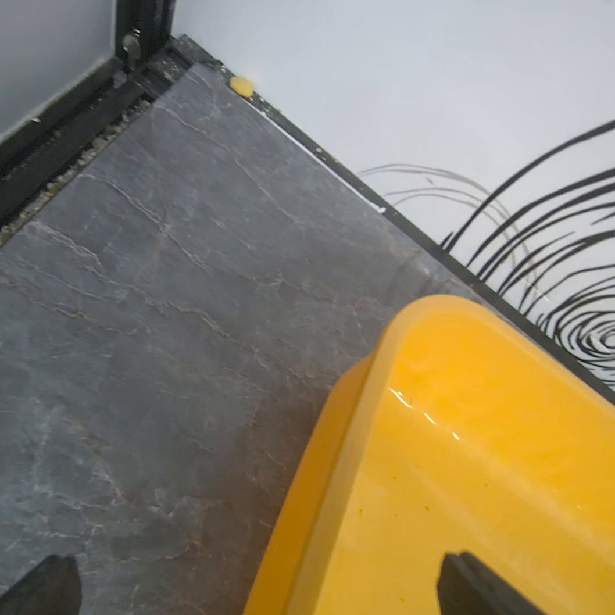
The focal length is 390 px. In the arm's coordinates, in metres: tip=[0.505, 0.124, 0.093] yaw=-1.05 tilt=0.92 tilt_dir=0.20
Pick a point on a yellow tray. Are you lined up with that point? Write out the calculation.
Yellow tray: at (467, 451)
Going straight down, the gripper lands at: (183, 549)
Error right in the image ≈ 0.166 m
Error up in the image ≈ 0.044 m
Image right, in the arm's axes = (cos(yaw), sin(yaw)) = (cos(-1.05), sin(-1.05)) = (0.498, -0.867)
Image up, in the arm's axes = (-sin(yaw), cos(yaw)) = (0.867, 0.498)
Move = error right × image right + error up × image up = 0.166 × (0.498, -0.867) + 0.044 × (0.867, 0.498) = (0.121, -0.122) m
New position = tip + move = (0.505, 0.124) + (0.121, -0.122) = (0.626, 0.002) m
Length of the move = √(0.121² + (-0.122)²) = 0.172 m
Lined up (within 0.02 m)? 0.172 ≥ 0.02, so no
